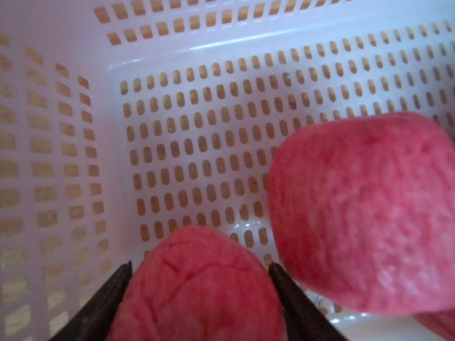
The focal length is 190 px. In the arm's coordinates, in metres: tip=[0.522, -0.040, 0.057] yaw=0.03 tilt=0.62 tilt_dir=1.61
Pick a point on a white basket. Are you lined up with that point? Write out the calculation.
White basket: pixel (57, 193)
Going straight down, the gripper lands at: (200, 253)
Error right in the image ≈ -0.069 m
Error up in the image ≈ 0.036 m
Image right, in the arm's axes = (cos(yaw), sin(yaw)) = (cos(0.03), sin(0.03)) = (1.000, 0.030)
Image up, in the arm's axes = (-sin(yaw), cos(yaw)) = (-0.030, 1.000)
Move = error right · image right + error up · image up = -0.069 · (1.000, 0.030) + 0.036 · (-0.030, 1.000) = (-0.070, 0.034) m
Goal = tip + move = (0.522, -0.040) + (-0.070, 0.034) = (0.452, -0.006) m
Distance to move = √((-0.070)² + 0.034²) = 0.078 m
Lined up (within 0.02 m)? 0.078 ≥ 0.02, so no
